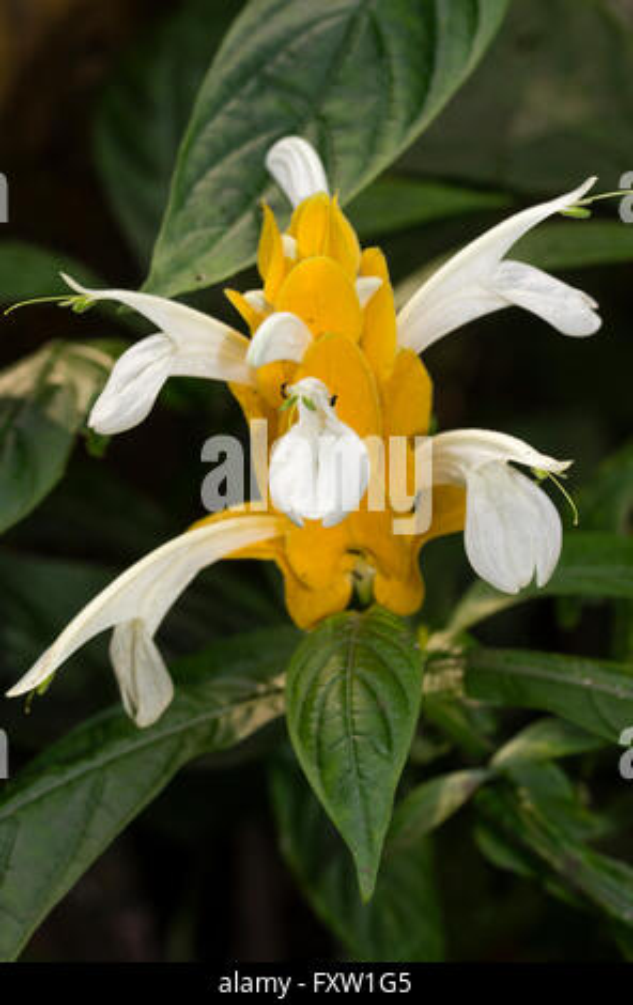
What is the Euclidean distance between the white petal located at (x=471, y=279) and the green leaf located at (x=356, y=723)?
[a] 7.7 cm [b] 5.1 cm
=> [a] 7.7 cm
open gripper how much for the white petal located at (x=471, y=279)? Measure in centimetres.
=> 1.2 cm
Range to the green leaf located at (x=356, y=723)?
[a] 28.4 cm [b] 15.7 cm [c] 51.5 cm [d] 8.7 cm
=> [a] 28.4 cm
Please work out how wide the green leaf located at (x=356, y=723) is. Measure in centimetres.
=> 2.0 cm
